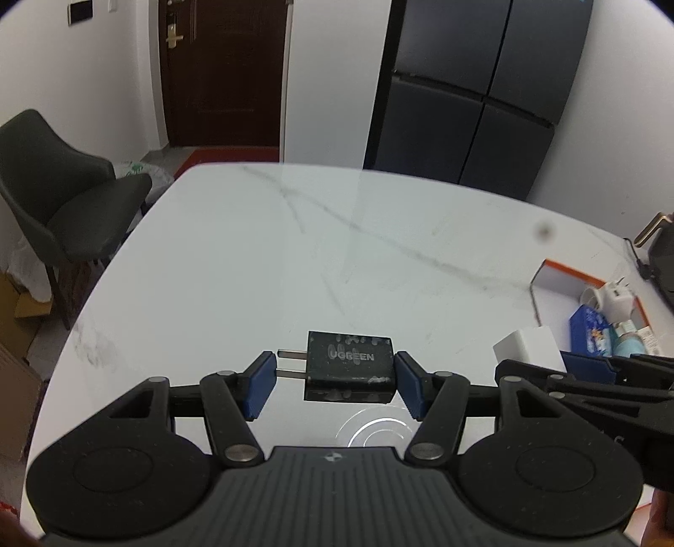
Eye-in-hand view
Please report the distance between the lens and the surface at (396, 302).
Approx. 0.338 meters
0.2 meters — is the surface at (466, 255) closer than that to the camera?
No
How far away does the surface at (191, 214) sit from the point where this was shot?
Approx. 0.402 meters
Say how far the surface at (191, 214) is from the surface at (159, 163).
Approx. 1.934 meters
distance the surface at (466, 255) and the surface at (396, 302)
Approx. 0.149 meters
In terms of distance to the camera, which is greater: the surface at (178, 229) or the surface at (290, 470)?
The surface at (178, 229)
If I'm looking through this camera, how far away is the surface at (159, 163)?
Approx. 1.838 meters
